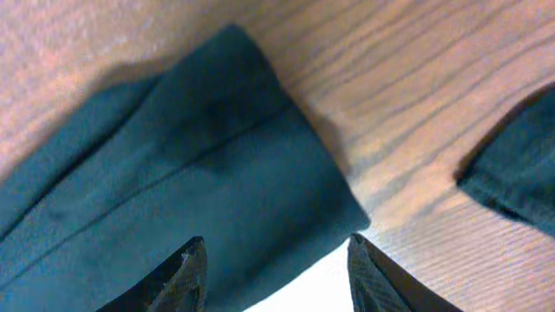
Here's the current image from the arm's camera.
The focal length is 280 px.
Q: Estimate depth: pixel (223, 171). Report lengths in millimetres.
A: 144 millimetres
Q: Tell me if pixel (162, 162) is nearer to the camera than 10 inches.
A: yes
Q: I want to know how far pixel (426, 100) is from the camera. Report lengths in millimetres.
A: 140 millimetres
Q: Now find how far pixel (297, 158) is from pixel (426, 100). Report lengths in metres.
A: 0.070 metres
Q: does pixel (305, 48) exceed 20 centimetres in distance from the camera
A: no
